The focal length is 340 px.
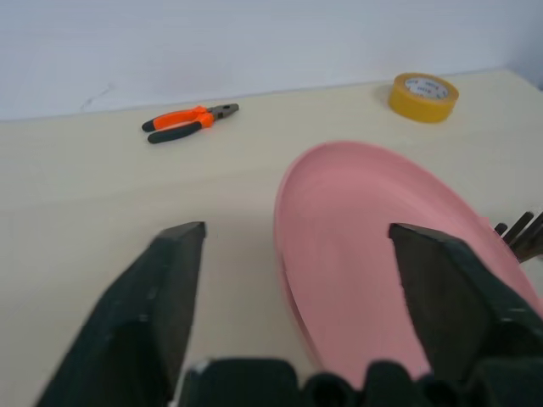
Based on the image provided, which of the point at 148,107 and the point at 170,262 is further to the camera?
the point at 148,107

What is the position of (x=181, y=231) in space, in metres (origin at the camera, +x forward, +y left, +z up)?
(0.089, 0.024, -0.007)

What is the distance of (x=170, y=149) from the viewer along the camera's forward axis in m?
0.47

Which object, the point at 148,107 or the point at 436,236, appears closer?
the point at 436,236

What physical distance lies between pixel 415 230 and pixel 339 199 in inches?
6.08

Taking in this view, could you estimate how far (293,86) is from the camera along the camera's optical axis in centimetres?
59.3

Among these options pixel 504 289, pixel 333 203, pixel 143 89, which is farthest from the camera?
pixel 143 89

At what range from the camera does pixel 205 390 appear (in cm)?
5.1

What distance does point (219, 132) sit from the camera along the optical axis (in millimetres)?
498

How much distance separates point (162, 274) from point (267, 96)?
0.55 metres

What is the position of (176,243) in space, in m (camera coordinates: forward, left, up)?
(0.080, 0.023, -0.009)

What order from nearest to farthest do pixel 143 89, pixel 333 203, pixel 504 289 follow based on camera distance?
1. pixel 504 289
2. pixel 333 203
3. pixel 143 89

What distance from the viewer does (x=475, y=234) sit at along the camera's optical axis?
0.874 ft

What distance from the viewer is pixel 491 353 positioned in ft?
0.21

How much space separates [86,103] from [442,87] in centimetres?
58.6

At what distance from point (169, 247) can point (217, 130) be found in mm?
444

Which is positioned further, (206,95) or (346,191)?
(206,95)

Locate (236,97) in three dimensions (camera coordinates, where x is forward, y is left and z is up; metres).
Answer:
(0.566, 0.060, 0.182)

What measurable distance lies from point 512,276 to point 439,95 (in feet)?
1.33

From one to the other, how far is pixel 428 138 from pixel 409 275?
500 mm

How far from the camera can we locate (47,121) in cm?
49.4

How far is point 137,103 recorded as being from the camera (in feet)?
1.73

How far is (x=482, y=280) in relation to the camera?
0.221ft
